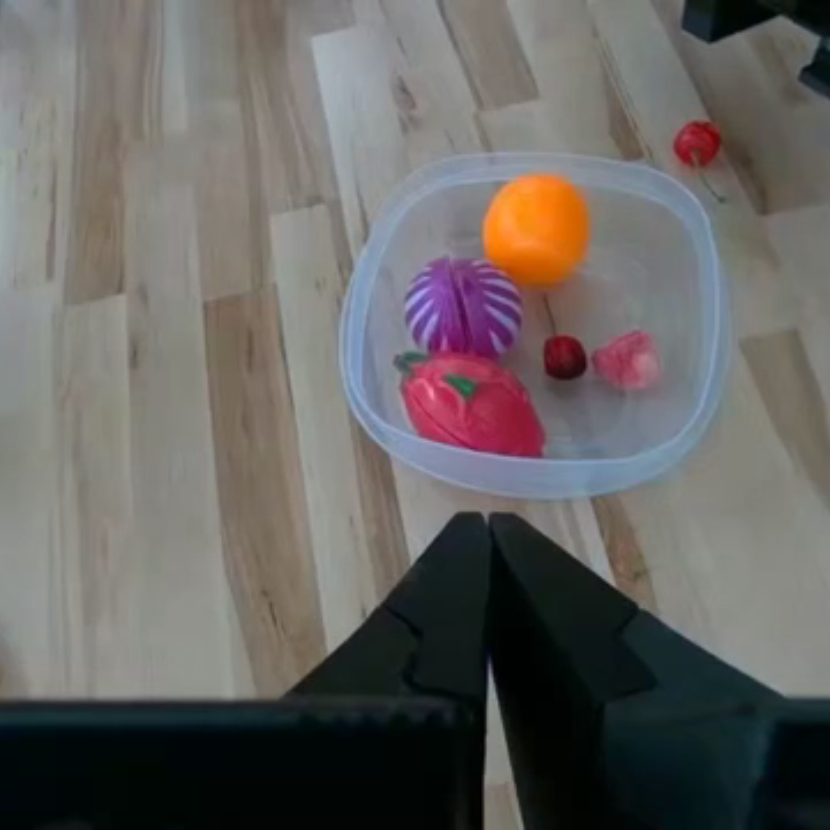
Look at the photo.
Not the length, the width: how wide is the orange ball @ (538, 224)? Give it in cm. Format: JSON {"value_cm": 5.2}
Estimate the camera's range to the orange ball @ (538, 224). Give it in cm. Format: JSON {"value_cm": 36.1}
